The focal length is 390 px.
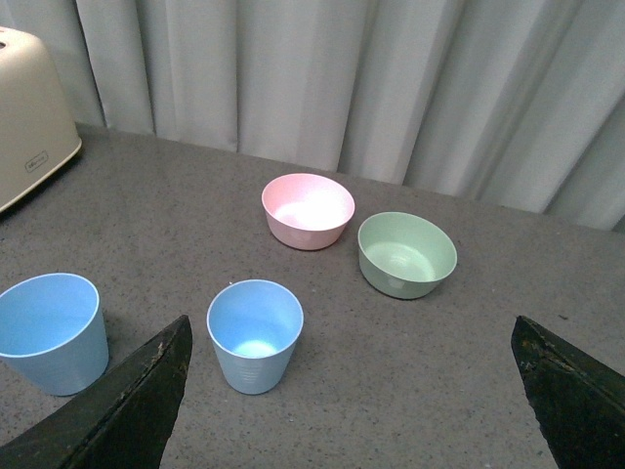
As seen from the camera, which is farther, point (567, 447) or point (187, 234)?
point (187, 234)

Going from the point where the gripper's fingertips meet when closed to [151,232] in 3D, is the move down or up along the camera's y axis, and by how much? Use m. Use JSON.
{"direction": "up", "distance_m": 0.031}

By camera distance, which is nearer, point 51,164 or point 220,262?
point 220,262

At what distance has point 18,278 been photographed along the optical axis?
403mm

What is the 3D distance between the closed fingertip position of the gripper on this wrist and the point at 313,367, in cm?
28.8

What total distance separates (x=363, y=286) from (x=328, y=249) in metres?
0.070

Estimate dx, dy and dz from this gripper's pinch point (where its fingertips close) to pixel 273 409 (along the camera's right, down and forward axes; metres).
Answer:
(-0.042, 0.125, 0.235)

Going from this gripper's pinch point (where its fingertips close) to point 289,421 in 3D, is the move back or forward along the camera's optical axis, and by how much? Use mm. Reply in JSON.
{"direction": "forward", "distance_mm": 230}

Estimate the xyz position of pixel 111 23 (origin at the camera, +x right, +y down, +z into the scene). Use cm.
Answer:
(-26.8, -28.6, 51.1)

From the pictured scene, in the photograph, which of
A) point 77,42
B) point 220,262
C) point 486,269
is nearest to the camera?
point 220,262

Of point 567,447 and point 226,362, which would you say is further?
point 226,362

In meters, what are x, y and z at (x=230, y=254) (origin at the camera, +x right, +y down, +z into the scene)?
(-0.099, 0.018, 0.468)

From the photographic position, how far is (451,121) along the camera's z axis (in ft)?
1.950

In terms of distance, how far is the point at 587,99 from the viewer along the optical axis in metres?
0.532

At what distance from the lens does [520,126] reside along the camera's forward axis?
60.2 centimetres

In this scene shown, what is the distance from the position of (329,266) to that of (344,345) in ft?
0.365

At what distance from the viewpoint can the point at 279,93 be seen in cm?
56.9

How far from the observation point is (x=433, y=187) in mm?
667

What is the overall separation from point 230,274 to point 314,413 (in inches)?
7.19

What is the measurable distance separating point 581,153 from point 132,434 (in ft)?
2.274

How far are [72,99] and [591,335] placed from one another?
2.614ft

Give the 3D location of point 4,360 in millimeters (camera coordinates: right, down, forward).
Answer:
(-214, 84, 267)

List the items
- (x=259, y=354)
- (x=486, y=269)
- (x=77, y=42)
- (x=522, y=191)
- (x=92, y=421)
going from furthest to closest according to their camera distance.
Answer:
(x=522, y=191), (x=77, y=42), (x=486, y=269), (x=259, y=354), (x=92, y=421)

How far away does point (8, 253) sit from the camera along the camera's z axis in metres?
0.427

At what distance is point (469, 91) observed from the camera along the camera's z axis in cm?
56.0

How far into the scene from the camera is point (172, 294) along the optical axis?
41.3 centimetres
